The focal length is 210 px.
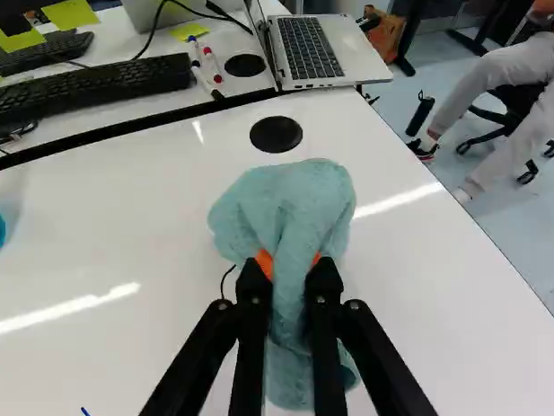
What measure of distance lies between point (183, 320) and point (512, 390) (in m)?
0.337

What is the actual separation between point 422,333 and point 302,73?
463 millimetres

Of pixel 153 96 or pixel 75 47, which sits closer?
pixel 153 96

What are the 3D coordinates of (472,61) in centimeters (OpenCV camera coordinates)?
(182.2, -136.6, 190.7)

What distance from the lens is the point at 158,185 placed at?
32.7 cm

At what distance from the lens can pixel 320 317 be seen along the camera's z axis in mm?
113

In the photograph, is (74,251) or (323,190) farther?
(74,251)

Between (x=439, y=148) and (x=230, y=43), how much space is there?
1.448 meters

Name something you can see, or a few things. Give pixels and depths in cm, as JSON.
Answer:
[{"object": "white table", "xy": [127, 225], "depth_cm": 29.3}, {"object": "round black cap", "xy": [276, 134], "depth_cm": 37.0}, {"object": "green towel", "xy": [283, 208], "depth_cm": 13.2}, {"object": "open laptop", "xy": [319, 49], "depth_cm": 47.3}]

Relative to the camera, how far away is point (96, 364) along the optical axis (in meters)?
0.212

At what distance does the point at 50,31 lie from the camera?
23.00 inches

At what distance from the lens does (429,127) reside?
1207mm

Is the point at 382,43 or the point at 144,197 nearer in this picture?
the point at 144,197

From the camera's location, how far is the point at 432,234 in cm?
26.6

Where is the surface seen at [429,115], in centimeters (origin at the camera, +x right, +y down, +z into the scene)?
(111.2, -67.4, 152.6)

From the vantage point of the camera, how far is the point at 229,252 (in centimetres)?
17.6

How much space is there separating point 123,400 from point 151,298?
0.300 ft

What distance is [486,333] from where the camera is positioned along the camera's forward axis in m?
0.207
